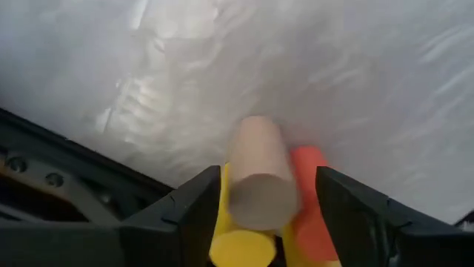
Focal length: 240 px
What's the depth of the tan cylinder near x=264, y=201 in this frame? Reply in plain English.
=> Maybe 9.8 cm.
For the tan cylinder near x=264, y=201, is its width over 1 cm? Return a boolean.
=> true
